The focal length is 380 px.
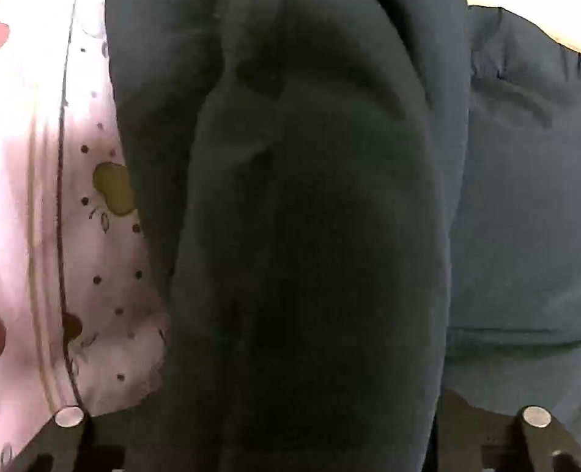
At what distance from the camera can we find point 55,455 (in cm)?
5.3

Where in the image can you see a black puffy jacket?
(553,196)

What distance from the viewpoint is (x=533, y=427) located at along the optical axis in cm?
5.9

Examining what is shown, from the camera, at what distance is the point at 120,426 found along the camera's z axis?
0.067m

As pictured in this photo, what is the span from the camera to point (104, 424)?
0.066m

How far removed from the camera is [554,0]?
1.257 ft

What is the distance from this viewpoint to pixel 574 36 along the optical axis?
442 mm

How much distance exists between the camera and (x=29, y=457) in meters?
0.051
